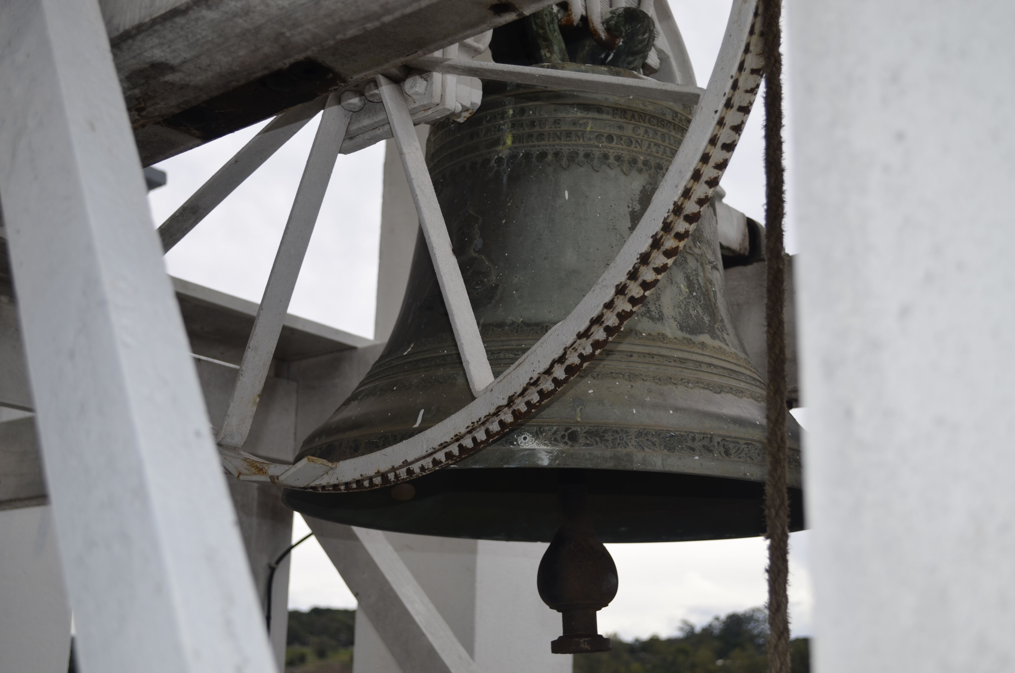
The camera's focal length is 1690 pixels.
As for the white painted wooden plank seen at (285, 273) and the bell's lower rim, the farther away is the bell's lower rim.
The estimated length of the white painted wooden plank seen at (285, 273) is 0.58 metres.
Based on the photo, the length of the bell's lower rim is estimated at 0.93 metres.
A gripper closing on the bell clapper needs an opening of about 0.12 metres.
